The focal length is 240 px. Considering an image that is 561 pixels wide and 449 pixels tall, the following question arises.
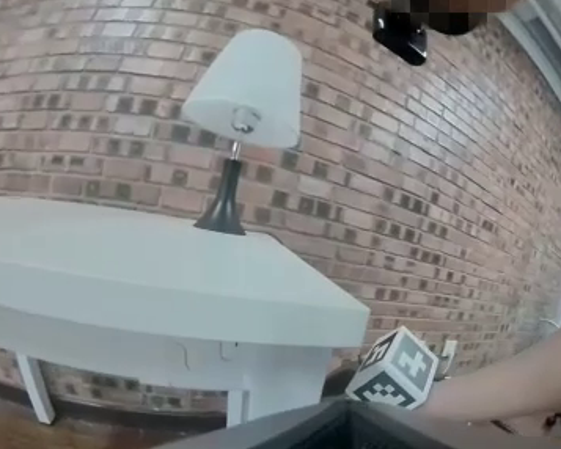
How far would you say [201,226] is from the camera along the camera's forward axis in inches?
17.50

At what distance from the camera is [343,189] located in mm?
774

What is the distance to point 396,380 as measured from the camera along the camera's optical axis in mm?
177

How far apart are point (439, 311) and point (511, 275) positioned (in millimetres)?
671

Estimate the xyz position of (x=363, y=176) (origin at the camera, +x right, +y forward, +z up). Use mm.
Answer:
(273, 785, 171)

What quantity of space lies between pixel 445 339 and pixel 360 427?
4.017ft

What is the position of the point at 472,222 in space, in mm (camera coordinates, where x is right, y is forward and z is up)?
(876, 889, 57)

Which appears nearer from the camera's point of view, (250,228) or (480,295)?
(250,228)

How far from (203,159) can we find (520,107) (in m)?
1.68

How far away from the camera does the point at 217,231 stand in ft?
1.45

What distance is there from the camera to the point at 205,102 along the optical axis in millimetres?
380

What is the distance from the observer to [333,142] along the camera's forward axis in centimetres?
76.4

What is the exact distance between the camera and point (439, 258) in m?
0.86

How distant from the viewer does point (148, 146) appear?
68.0 centimetres

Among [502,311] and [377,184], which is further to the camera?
[502,311]

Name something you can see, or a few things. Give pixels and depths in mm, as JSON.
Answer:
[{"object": "table lamp", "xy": [245, 88], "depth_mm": 377}]

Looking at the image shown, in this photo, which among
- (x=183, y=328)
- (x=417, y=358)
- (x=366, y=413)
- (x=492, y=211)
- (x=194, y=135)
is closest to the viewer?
(x=366, y=413)

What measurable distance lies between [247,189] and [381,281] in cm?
56.7
